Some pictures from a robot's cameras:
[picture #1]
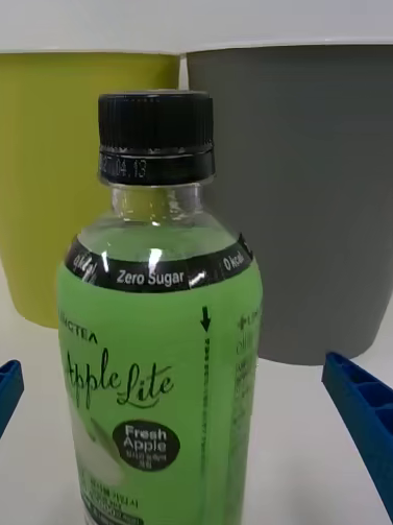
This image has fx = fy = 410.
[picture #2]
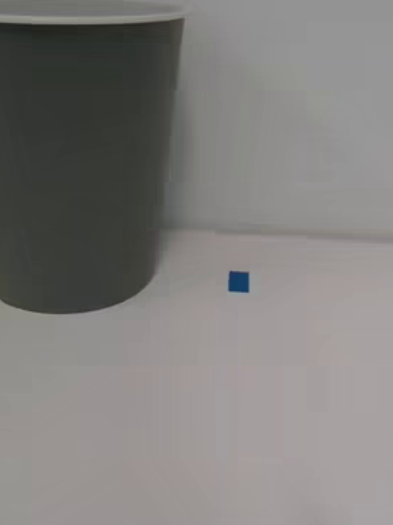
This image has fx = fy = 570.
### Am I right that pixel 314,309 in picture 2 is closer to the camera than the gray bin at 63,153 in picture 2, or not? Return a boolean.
false

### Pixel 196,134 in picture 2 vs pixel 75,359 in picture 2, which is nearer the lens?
pixel 75,359 in picture 2

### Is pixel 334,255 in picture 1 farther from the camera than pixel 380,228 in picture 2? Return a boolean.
false

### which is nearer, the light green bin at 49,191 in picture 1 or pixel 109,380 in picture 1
pixel 109,380 in picture 1

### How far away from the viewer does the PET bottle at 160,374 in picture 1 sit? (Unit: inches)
4.1 in

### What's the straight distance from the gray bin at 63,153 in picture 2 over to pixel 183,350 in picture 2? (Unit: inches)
6.7 in

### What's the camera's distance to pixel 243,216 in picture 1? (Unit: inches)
11.3 in

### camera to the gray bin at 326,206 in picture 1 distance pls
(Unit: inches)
10.5 in

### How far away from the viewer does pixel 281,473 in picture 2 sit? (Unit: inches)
13.2 in

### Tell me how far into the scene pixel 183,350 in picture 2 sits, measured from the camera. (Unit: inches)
17.1 in

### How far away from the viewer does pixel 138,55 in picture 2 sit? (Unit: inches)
14.8 in

